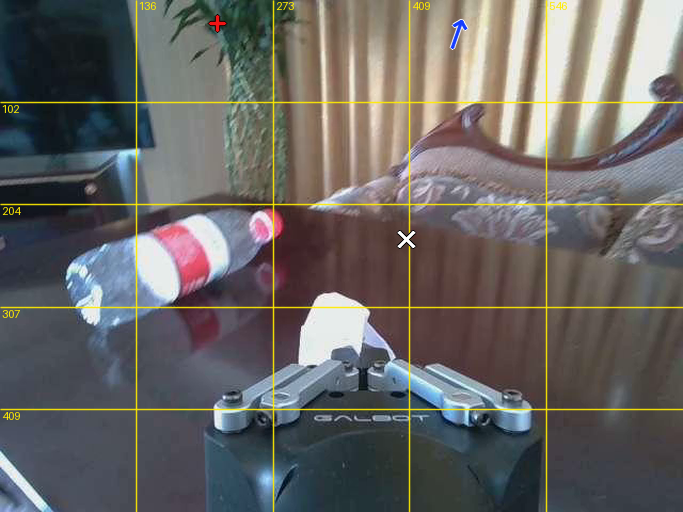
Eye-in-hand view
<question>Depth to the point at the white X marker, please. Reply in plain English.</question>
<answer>In this image, the depth of the point at the white X marker is roughly 49 centimetres.</answer>
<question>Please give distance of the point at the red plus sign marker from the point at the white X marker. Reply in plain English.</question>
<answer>The direct distance between the point at the red plus sign marker and the point at the white X marker works out to 176 centimetres.</answer>
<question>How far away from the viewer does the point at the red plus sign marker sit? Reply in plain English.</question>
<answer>The estimated depth of the point at the red plus sign marker from the camera is 180 centimetres.</answer>
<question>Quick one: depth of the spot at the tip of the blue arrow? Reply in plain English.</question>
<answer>Seen from the camera, the spot at the tip of the blue arrow lies at a depth of 196 centimetres.</answer>
